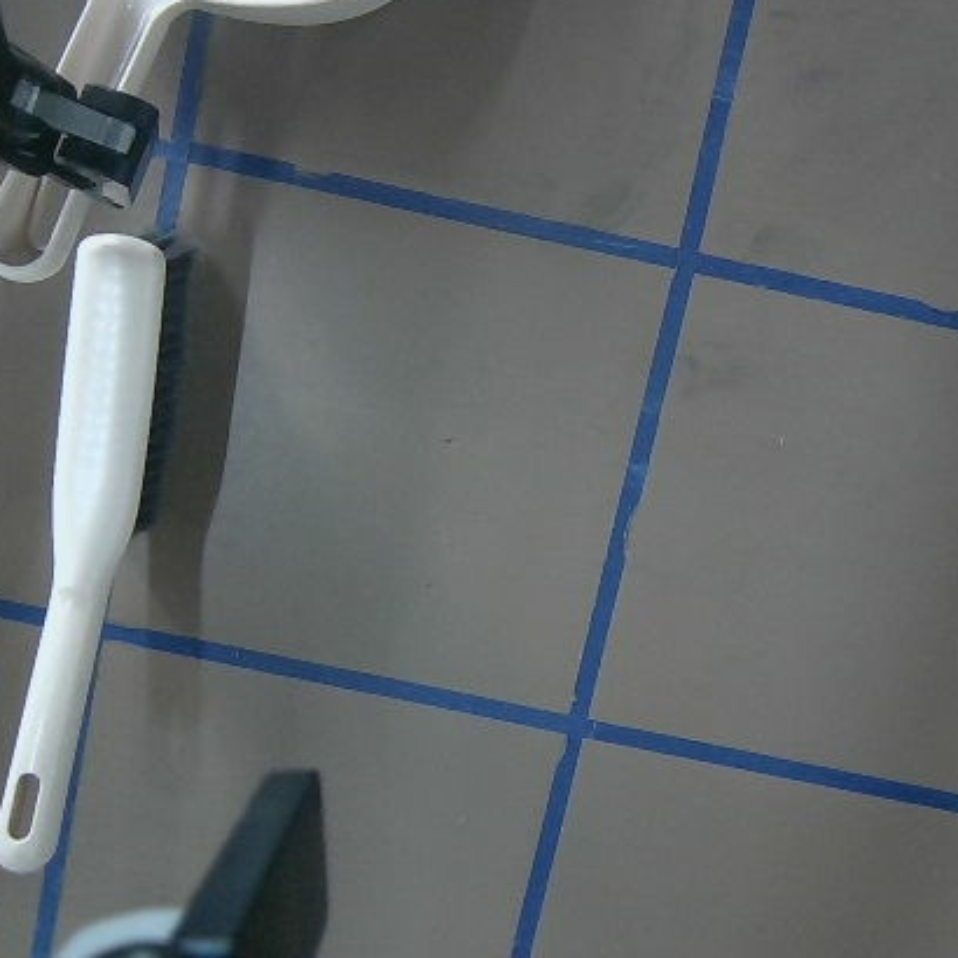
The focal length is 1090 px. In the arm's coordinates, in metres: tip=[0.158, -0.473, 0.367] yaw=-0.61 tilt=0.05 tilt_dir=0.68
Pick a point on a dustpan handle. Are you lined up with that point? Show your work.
Dustpan handle: pixel (125, 17)
Spot straight below the gripper: (585, 466)
Gap right in the picture ~ -0.187 m
Gap up in the picture ~ 0.200 m
Picture right, in the arm's axes = (cos(yaw), sin(yaw)) = (cos(-0.61), sin(-0.61)) = (0.820, -0.573)
Picture up, in the arm's axes = (-sin(yaw), cos(yaw)) = (0.573, 0.820)
Move = gap right * picture right + gap up * picture up = -0.187 * (0.820, -0.573) + 0.200 * (0.573, 0.820) = (-0.039, 0.271) m
Goal = tip + move = (0.158, -0.473) + (-0.039, 0.271) = (0.119, -0.202) m
Distance to move = sqrt((-0.039)**2 + 0.271**2) = 0.274 m
Lined up (within 0.02 m)? 0.274 >= 0.02, so no
